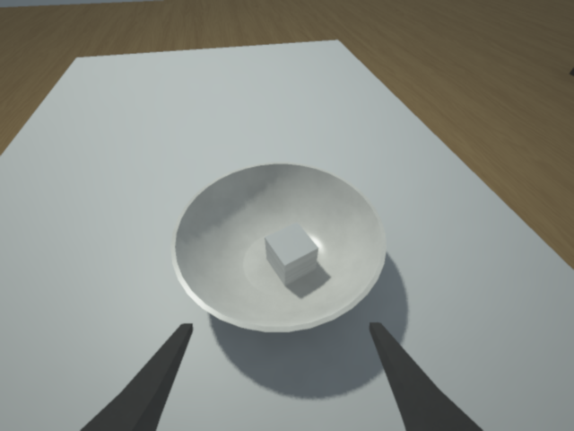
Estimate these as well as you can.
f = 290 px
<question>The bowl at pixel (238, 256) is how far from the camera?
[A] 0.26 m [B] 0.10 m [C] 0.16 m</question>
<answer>A</answer>
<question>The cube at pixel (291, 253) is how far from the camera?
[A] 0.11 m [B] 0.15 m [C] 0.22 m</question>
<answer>C</answer>
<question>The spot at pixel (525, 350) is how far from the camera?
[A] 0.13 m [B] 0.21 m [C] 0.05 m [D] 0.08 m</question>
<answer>B</answer>
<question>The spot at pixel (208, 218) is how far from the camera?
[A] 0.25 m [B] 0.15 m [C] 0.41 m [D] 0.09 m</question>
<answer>A</answer>
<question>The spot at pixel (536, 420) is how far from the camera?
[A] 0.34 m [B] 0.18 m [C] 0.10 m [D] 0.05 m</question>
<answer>B</answer>
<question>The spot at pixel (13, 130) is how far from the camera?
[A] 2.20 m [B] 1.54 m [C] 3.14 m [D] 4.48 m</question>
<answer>B</answer>
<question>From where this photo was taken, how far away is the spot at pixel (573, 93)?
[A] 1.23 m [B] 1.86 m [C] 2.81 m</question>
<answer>B</answer>
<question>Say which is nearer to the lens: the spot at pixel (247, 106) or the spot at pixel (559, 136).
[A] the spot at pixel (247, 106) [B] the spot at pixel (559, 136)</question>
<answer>A</answer>
